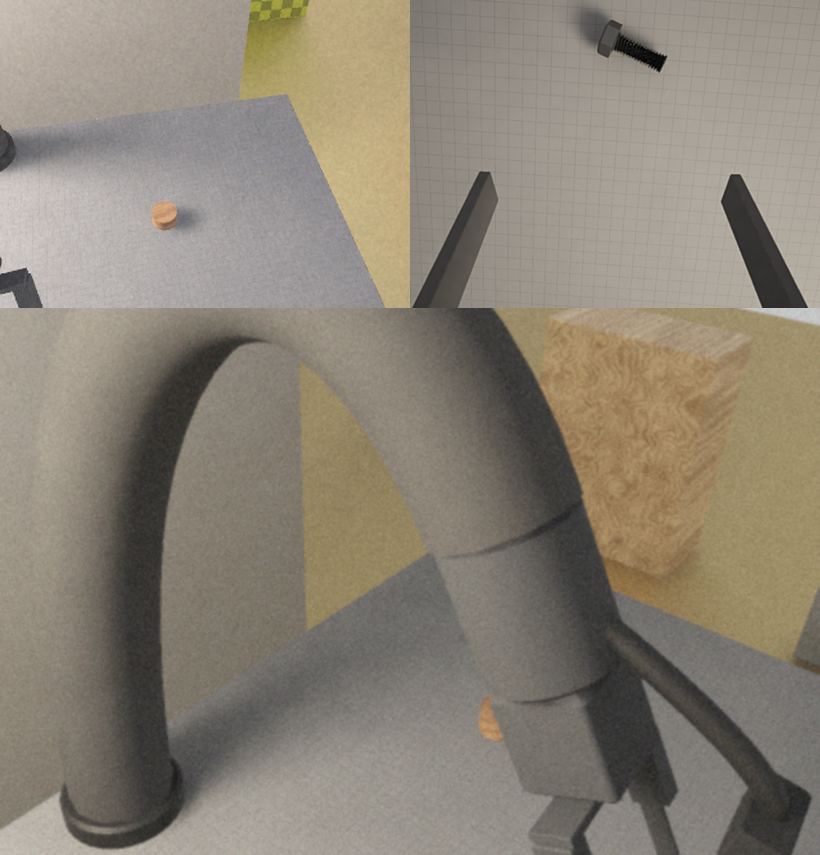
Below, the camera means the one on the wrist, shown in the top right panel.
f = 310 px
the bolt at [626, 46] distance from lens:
7.3 inches
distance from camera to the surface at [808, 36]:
7.7 inches
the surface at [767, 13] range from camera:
7.6 inches
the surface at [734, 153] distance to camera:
8.2 inches
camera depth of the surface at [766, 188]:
8.4 inches
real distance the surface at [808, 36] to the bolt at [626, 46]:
4.7 inches
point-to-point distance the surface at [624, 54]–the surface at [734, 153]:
3.9 inches
